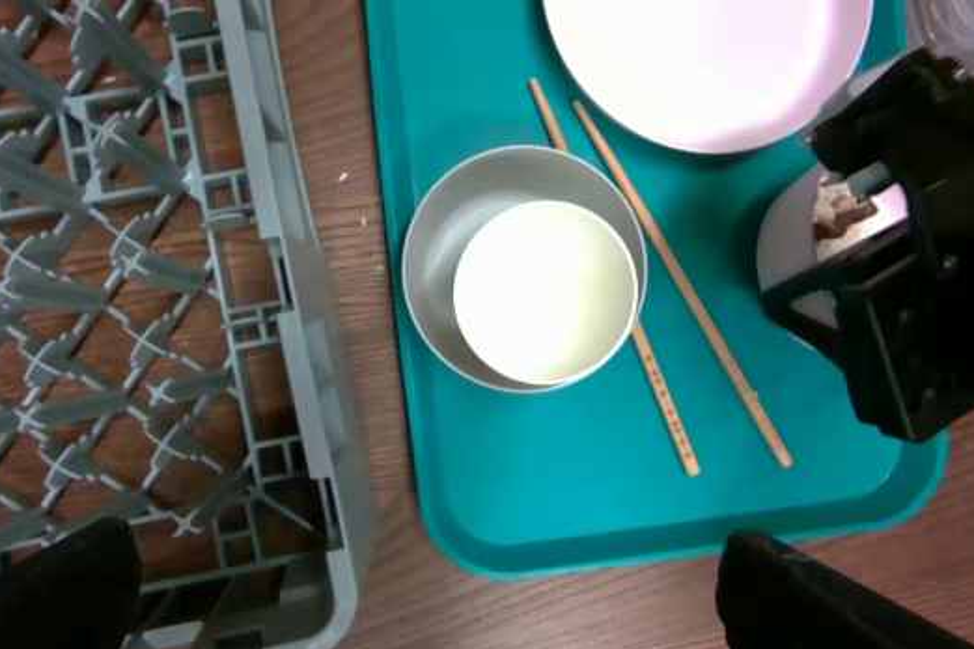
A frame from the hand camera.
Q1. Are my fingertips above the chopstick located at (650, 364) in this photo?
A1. Nope.

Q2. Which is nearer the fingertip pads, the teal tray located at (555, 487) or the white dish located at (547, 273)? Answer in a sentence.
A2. I'd say the white dish.

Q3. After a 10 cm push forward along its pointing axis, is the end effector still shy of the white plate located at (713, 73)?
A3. yep

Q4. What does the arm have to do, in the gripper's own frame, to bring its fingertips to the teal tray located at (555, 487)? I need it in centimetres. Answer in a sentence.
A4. Measured from the fingertips in the tool frame, the teal tray located at (555, 487) lies 7.1 cm to the right, 15.4 cm down and 19.9 cm forward.

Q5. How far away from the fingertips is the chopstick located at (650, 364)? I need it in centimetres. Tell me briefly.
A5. About 27.6 cm from the chopstick located at (650, 364).

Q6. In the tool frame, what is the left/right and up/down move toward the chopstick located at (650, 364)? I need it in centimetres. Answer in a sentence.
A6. To line the gripper up with the chopstick located at (650, 364) in its own frame, it should move 12.4 cm to the right and 9.1 cm down.

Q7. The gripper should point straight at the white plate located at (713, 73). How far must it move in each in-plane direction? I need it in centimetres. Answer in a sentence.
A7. Shift it 16.2 cm to the right and 5.7 cm up.

